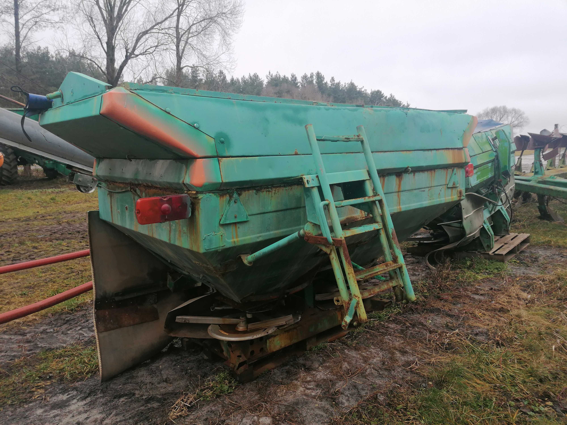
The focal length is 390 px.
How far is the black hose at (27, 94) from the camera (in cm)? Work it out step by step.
Opposite edges: (14, 85), (30, 141)
Real size ≈ 38.5 cm
Apparent size = √((30 - 14)² + (141 - 85)²) = 58 px
Distance from the camera = focal length · real size / apparent size = 390 · 38.5 / 58 = 258.9 cm
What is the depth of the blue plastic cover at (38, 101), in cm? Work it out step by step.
Opposite edges: (26, 101), (52, 105)
Real size ≈ 16.3 cm
Apparent size = √((52 - 26)² + (105 - 101)²) = 26 px
Distance from the camera = focal length · real size / apparent size = 390 · 16.3 / 26 = 244.5 cm
